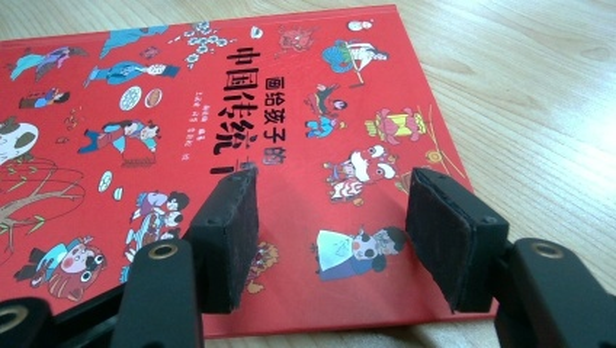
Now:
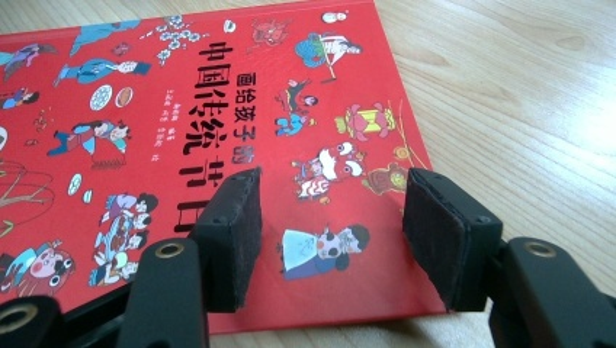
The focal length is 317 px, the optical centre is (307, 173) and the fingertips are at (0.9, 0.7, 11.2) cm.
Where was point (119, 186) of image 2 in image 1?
[150, 184]
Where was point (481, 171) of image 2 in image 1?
[513, 177]
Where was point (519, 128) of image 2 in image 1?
[549, 135]
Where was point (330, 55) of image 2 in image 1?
[357, 61]
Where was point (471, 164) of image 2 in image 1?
[502, 170]
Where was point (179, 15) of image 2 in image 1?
[206, 21]
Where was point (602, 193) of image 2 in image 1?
out of view
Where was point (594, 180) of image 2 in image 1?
out of view
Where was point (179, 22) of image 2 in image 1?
[206, 28]
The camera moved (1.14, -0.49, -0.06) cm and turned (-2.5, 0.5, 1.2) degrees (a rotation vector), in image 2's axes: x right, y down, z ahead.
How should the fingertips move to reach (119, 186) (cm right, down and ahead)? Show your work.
Same point in image 1: (150, 184)
Lens distortion: small
With the camera's turn undone = (150, 184) rotated by (2.5, -0.5, -1.2) degrees = (147, 174)
Shift in x = 147 - 119 = 28 px
Pixels from centre = 147 - 307 = -160 px
Depth = (focal length * move right - pixels from centre * move ahead) / shift = (317 * 1.14 - (-160) * (-0.06)) / 28 = (361.38 - 9.6) / 28 = 351.78 / 28 = 12.6 cm
Right of the camera = (x - centre x) * depth / focal length = (119 - 307) * 12.6 / 317 = -7.5 cm
Down from the camera = (y - centre y) * depth / focal length = (186 - 173) * 12.6 / 317 = 0.5 cm
From the fingertips = (right, down, depth) - fingertips = (-7.5, 0.5, 12.6) - (0.9, 0.7, 11.2) = (-8.4, -0.2, 1.4) cm
Between the fingers? no
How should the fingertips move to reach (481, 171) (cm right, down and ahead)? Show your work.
Same point in image 1: (513, 177)
Lens distortion: small
With the camera's turn undone = (513, 177) rotated by (2.5, -0.5, -1.2) degrees = (509, 159)
Shift in x = 509 - 481 = 28 px
Pixels from centre = 509 - 307 = 202 px
Depth = (focal length * move right - pixels from centre * move ahead) / shift = (317 * 1.14 - 202 * (-0.06)) / 28 = (361.38 - (-12.12)) / 28 = 373.5 / 28 = 13.3 cm
Right of the camera = (x - centre x) * depth / focal length = (481 - 307) * 13.3 / 317 = 7.3 cm
Down from the camera = (y - centre y) * depth / focal length = (171 - 173) * 13.3 / 317 = -0.1 cm
From the fingertips = (right, down, depth) - fingertips = (7.3, -0.1, 13.3) - (0.9, 0.7, 11.2) = (6.4, -0.8, 2.1) cm
Between the fingers? no
